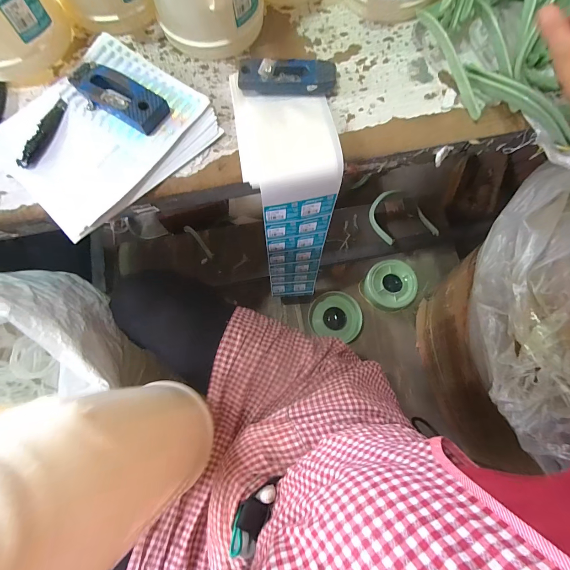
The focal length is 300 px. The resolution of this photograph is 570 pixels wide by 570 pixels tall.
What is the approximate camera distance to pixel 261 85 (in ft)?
1.345

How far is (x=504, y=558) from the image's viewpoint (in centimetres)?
15.9

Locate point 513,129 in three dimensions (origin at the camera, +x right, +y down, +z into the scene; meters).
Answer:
(0.328, -0.223, 0.428)

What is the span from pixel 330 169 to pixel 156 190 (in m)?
0.231

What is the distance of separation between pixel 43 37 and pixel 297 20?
36.5 cm

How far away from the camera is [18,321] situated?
401mm

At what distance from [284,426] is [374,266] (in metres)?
0.628

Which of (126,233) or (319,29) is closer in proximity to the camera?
(319,29)

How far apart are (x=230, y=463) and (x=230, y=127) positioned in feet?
1.487

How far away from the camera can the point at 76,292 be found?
1.653ft

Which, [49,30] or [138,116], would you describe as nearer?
[138,116]

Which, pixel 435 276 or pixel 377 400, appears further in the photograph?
pixel 435 276

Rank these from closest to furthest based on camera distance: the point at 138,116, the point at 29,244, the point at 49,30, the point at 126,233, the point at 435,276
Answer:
the point at 138,116 → the point at 49,30 → the point at 29,244 → the point at 435,276 → the point at 126,233

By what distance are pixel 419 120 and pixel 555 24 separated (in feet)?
0.486

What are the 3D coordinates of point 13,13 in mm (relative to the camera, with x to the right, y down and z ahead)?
(-336, -335, 368)

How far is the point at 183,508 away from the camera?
0.434m

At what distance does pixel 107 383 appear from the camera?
43.9 centimetres

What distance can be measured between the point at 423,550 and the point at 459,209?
1052mm

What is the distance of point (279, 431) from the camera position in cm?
41.2

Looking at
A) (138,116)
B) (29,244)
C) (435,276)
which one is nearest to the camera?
(138,116)

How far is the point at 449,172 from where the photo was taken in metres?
1.032

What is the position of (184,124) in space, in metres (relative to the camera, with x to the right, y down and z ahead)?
(-0.135, -0.216, 0.402)

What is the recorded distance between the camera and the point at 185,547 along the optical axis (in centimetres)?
41.0
